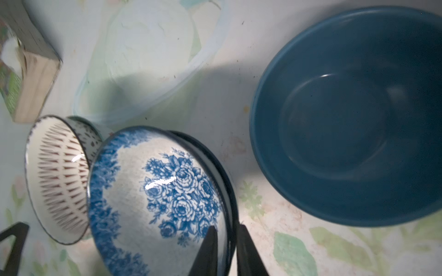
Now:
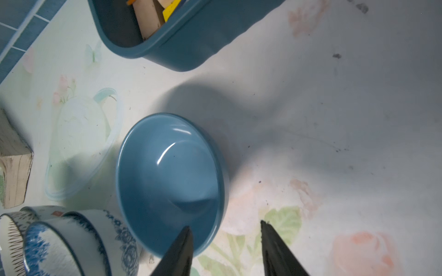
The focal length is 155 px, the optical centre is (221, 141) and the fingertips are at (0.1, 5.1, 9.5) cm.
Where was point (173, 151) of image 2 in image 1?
[313, 89]
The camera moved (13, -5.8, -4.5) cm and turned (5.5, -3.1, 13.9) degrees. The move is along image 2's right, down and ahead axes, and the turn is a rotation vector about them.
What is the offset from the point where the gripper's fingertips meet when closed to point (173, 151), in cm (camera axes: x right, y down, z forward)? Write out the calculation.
In image 1: (313, 89)
Lens distortion: small
Corrected for the turn = (313, 89) rotated by (-5.5, 3.1, -13.9) degrees = (308, 82)
Shift in x = 308 - 173 = 135 px
Pixels from centre = 308 - 221 = 87 px
Depth = (focal length · move right - pixels from centre · move ahead) / shift = (155 · 13 - 87 · (-4.5)) / 135 = (2015 - (-391.5)) / 135 = 2406.5 / 135 = 17.8 cm
Right of the camera = (x - centre x) · depth / focal length = (173 - 221) · 17.8 / 155 = -5.5 cm
Down from the camera = (y - centre y) · depth / focal length = (151 - 141) · 17.8 / 155 = 1.1 cm
Offset = (right, down, depth) - fingertips = (-5.5, 1.1, 17.8) - (0.1, 5.1, 9.5) = (-5.6, -4.0, 8.3) cm
Would the fingertips close on that exact spot? no
